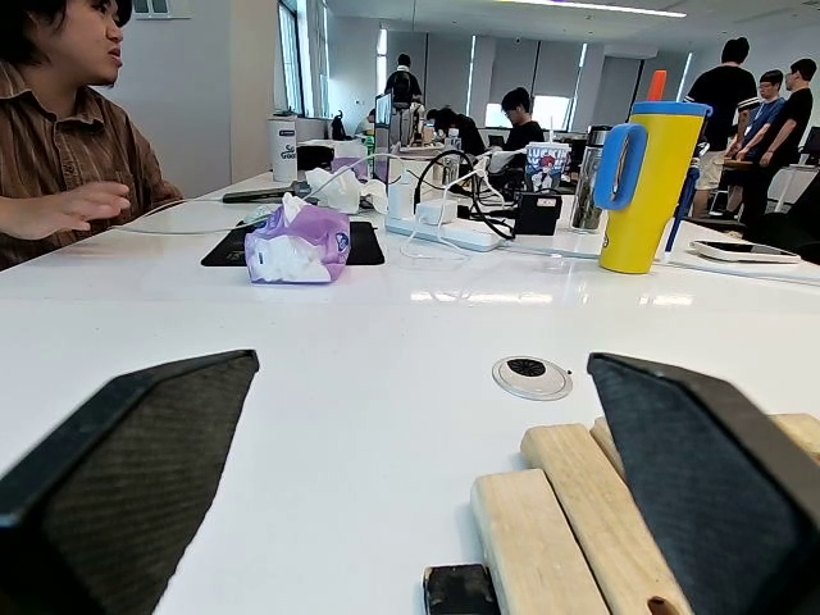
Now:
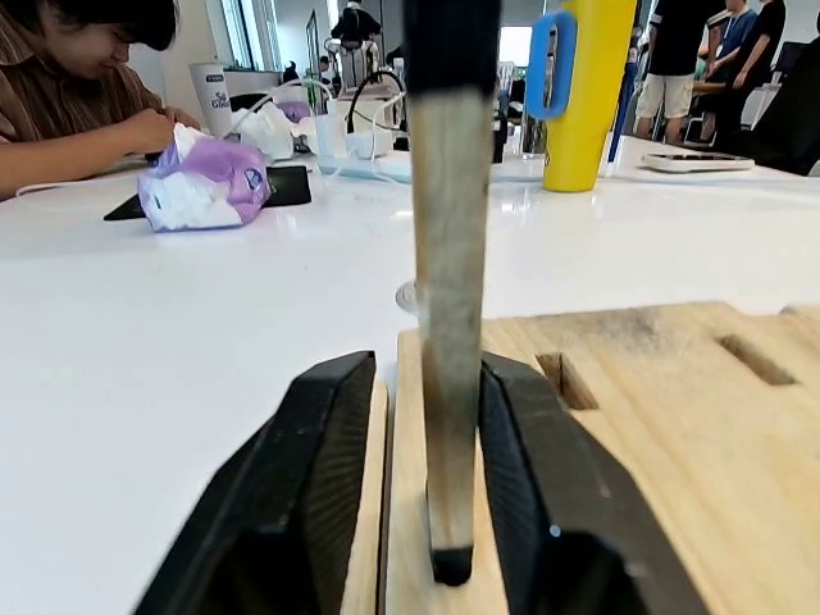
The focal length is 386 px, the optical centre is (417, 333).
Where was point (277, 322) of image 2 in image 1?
[390, 391]
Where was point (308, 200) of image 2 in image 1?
[381, 260]
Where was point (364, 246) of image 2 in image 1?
[447, 316]
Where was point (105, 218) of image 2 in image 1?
[202, 263]
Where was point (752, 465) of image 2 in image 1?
out of view
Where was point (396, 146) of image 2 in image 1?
[459, 214]
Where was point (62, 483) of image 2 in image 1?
[247, 539]
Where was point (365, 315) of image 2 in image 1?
[468, 392]
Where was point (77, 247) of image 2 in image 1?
[187, 293]
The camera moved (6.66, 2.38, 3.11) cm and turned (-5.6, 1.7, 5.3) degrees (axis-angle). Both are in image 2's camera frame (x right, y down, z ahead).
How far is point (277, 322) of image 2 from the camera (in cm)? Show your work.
In image 1: (390, 391)
Lens distortion: small
Corrected for the turn = (390, 391) rotated by (5.6, -1.7, -5.3) degrees = (383, 356)
Disparity in x = 383 − 277 = 106 px
Pixels from centre = 383 − 417 = -34 px
Depth = (focal length × move right − pixels from centre × move ahead) / disparity = (386 × 6.66 − (-34) × 3.11) / 106 = (2570.76 − (-105.74)) / 106 = 2676.5 / 106 = 25.2 cm
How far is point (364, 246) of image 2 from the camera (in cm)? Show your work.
In image 1: (447, 316)
Lens distortion: small
Corrected for the turn = (447, 316) rotated by (5.6, -1.7, -5.3) degrees = (432, 276)
Disparity in x = 432 − 364 = 68 px
Pixels from centre = 432 − 417 = 15 px
Depth = (focal length × move right − pixels from centre × move ahead) / disparity = (386 × 6.66 − 15 × 3.11) / 68 = (2570.76 − 46.65) / 68 = 2524.11 / 68 = 37.1 cm
